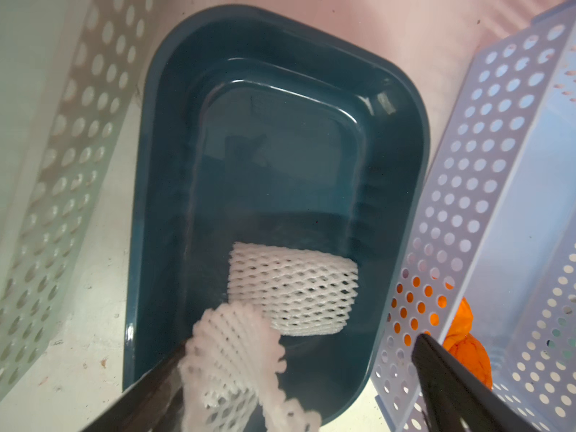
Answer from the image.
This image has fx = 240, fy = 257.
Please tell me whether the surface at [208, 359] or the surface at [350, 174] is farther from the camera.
surface at [350, 174]

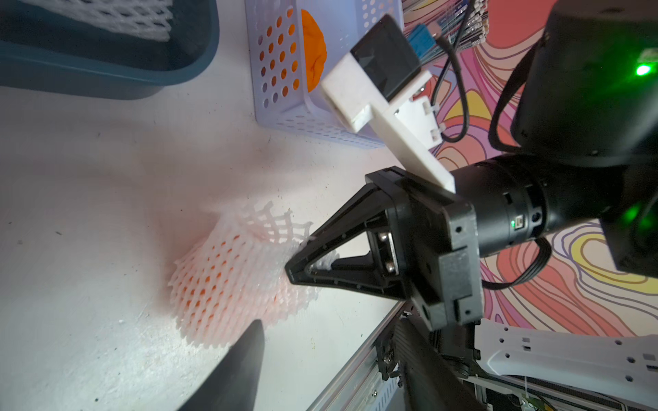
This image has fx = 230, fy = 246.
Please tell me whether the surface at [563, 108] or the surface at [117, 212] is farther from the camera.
surface at [117, 212]

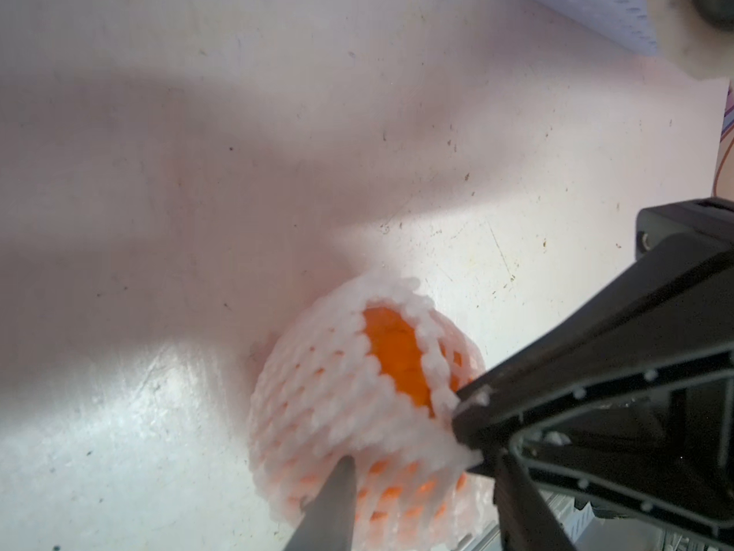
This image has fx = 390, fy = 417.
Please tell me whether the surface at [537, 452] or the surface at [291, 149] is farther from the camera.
surface at [291, 149]

